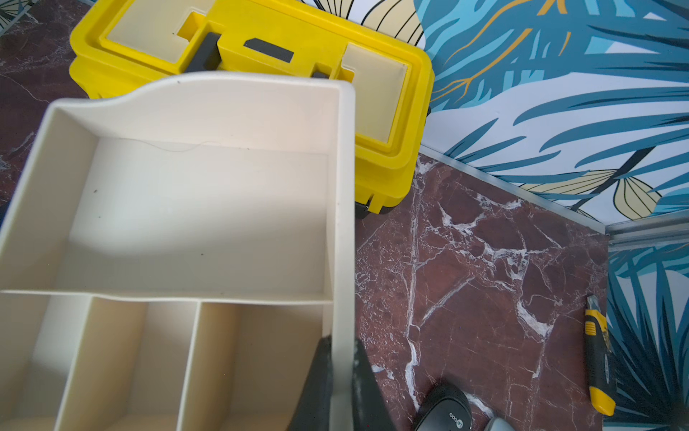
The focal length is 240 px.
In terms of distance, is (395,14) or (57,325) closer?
(57,325)

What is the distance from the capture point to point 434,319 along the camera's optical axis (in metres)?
0.376

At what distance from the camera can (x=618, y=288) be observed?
0.455 metres

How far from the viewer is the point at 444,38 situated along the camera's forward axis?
0.994 feet

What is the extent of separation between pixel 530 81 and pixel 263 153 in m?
0.354

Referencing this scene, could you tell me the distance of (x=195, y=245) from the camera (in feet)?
0.466

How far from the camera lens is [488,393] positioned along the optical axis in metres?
0.359

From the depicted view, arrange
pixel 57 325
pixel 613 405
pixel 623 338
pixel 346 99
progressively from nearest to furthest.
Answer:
pixel 346 99
pixel 57 325
pixel 613 405
pixel 623 338

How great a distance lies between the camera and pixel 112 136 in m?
0.153

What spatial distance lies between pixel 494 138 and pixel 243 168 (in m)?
0.419

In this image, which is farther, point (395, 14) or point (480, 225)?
point (480, 225)

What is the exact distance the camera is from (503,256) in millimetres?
418

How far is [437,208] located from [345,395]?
394 mm

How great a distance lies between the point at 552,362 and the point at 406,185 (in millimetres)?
388

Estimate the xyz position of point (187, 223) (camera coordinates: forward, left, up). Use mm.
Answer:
(144, 90, -7)

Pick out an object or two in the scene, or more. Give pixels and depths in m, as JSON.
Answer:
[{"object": "yellow-and-black utility knife", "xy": [598, 354], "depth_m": 0.375}]

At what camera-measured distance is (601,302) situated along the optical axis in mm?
419

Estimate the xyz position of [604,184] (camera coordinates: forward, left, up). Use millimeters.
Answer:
(406, -447, 42)
